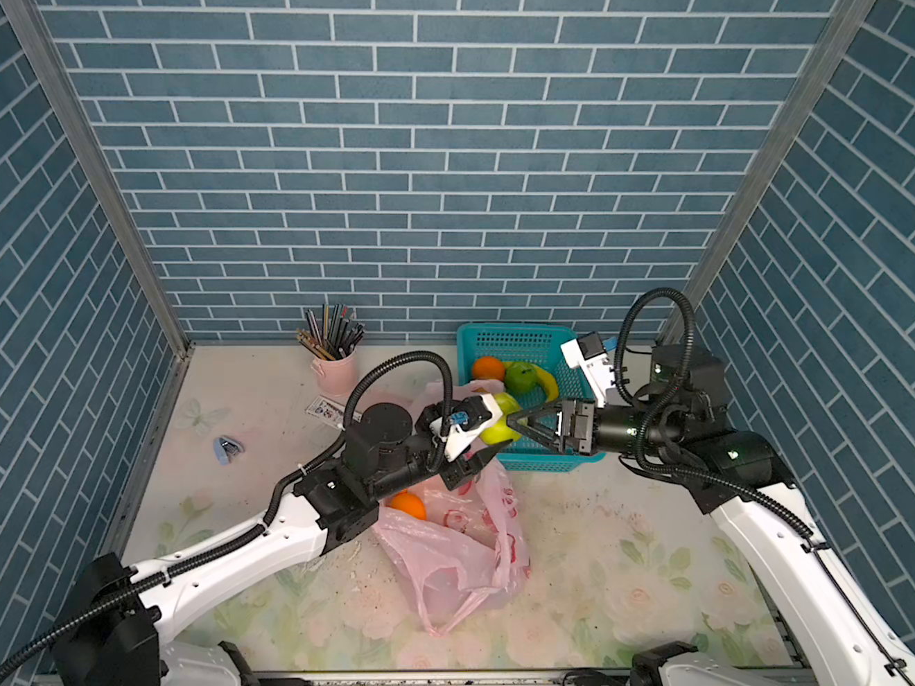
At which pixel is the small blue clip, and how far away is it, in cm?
(225, 447), 102.2 cm
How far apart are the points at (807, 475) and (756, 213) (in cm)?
49.4
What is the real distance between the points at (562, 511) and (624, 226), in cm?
58.4
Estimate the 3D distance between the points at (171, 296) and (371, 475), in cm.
84.8
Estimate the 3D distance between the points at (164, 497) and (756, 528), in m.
0.938
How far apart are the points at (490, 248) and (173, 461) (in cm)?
78.2
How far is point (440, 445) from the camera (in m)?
0.624
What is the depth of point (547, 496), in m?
0.979
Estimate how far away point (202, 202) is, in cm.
99.0
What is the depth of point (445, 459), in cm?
62.3
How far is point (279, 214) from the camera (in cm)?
101.0
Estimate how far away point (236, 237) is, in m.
1.046
